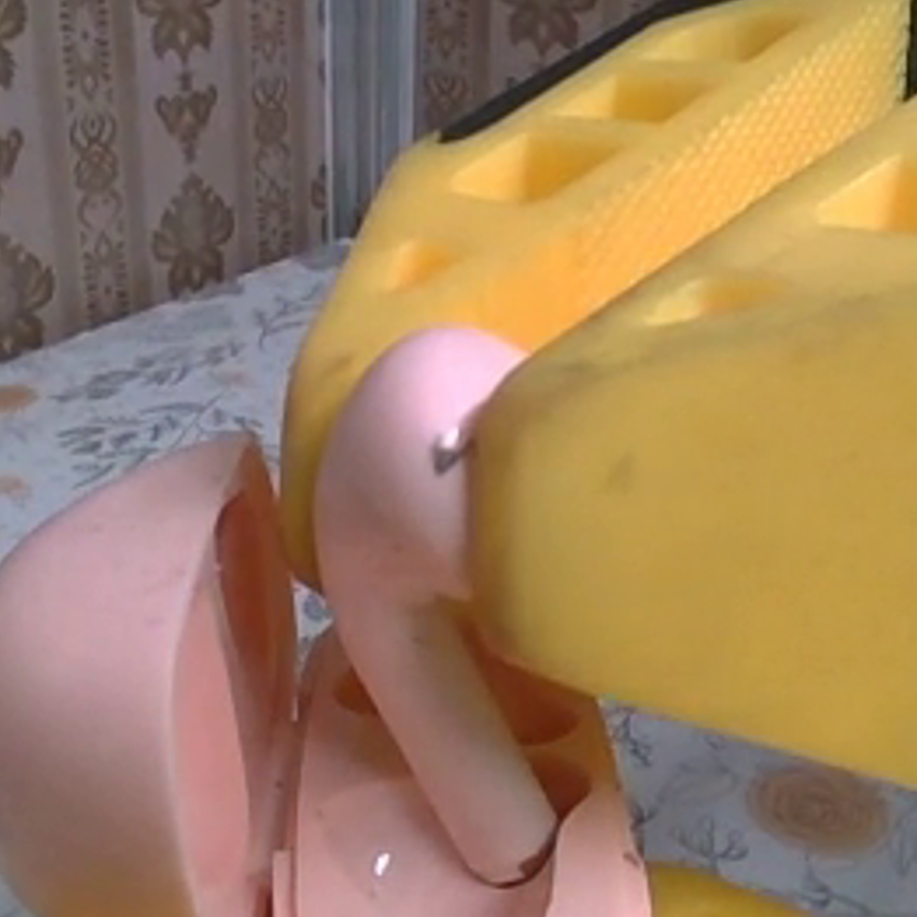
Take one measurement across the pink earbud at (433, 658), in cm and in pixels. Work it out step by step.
Actual size ≈ 2.8 cm
Edge pixels: (409, 336), (447, 832)
Apparent size = √((447 - 409)² + (832 - 336)²) = 497 px
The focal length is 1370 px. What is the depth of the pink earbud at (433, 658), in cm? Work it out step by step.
Depth = focal length × actual size / apparent size = 1370 × 2.8 / 497 = 7.7 cm
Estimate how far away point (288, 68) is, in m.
0.824
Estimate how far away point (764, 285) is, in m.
0.068
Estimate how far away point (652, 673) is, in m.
0.068
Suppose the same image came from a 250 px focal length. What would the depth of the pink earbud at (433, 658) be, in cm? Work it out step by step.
Depth = focal length × actual size / apparent size = 250 × 2.8 / 497 = 1.4 cm
